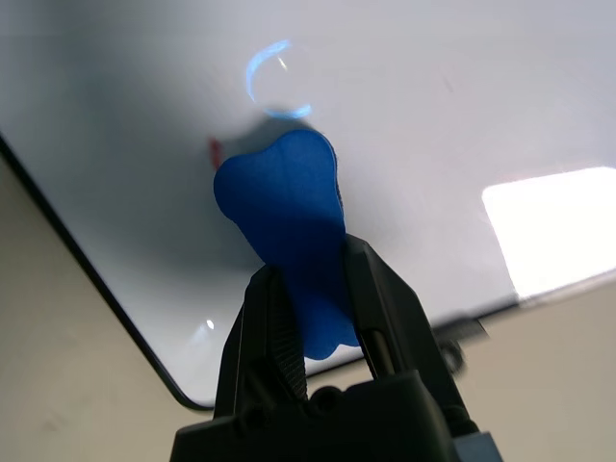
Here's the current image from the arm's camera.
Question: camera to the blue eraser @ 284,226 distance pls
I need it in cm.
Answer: 12.6

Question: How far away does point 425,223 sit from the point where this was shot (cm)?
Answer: 15.7

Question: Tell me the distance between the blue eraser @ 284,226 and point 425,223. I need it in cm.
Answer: 6.5

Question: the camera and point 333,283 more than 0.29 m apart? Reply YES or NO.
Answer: NO

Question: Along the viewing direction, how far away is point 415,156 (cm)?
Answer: 14.4

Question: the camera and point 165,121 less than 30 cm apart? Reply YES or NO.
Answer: YES

